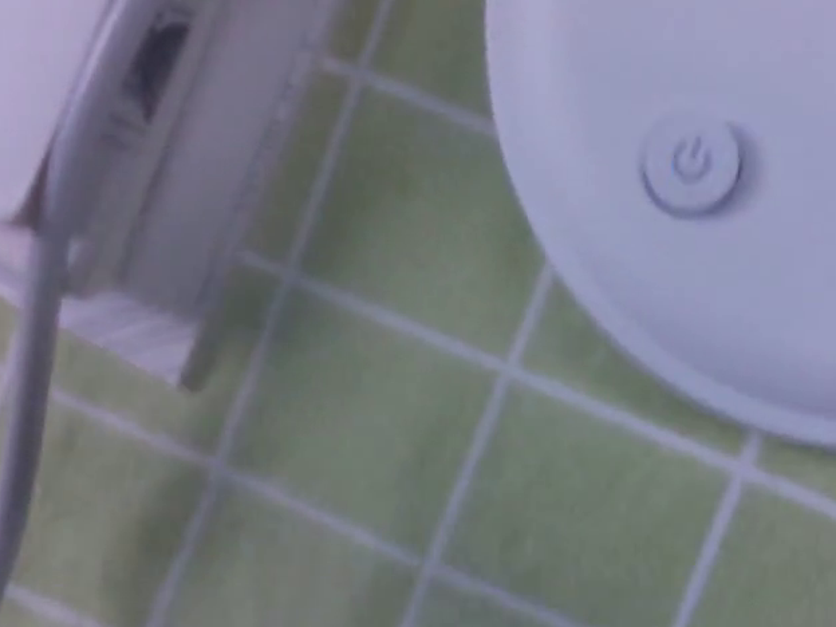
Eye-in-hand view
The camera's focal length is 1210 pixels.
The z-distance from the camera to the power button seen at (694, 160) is 18.9cm.
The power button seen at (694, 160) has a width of 1.5cm.
